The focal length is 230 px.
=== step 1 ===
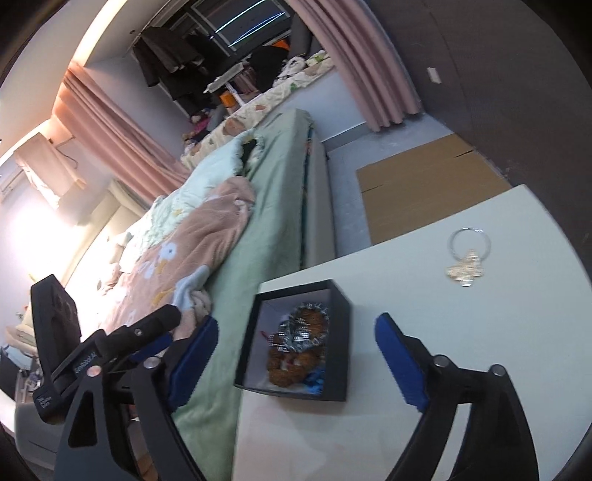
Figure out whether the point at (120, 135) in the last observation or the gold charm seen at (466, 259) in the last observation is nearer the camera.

The gold charm seen at (466, 259) in the last observation.

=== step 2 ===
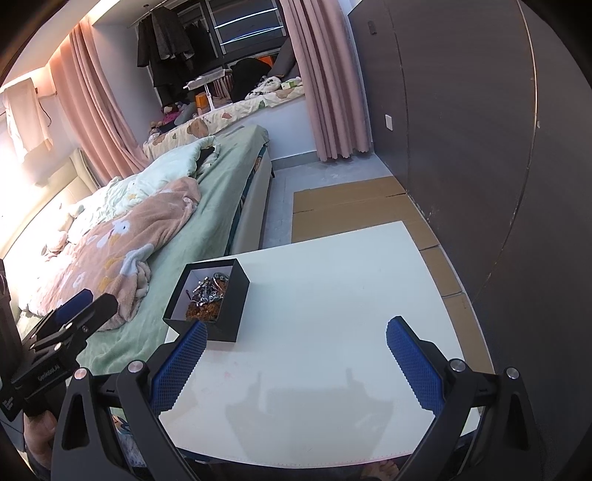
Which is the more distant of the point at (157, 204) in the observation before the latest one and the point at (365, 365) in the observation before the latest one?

The point at (157, 204) in the observation before the latest one.

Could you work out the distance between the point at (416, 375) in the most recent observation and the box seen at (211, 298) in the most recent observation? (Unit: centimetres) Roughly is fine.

33 centimetres.

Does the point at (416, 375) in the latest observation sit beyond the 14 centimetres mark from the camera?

No.

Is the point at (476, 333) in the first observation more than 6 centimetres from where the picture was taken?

Yes.

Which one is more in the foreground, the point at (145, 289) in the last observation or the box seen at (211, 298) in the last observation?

The box seen at (211, 298) in the last observation.

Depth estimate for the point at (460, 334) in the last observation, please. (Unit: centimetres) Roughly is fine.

59 centimetres.

